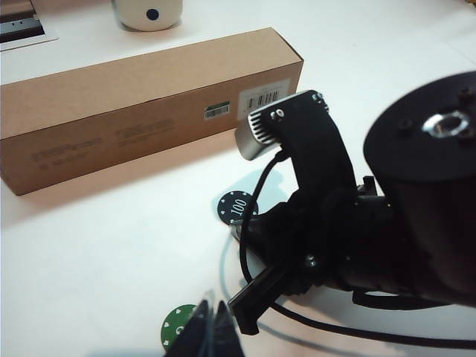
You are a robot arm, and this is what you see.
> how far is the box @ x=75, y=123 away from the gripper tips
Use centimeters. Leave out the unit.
23.4
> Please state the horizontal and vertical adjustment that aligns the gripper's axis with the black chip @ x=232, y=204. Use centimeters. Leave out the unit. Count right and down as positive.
[-0.4, 9.5]
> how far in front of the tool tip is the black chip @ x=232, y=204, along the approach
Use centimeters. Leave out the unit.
20.1
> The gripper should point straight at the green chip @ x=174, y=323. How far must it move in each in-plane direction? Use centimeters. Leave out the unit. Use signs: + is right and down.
[-4.4, 13.8]
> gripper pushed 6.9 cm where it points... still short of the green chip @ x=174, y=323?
Yes
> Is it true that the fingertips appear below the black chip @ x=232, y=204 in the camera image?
Yes
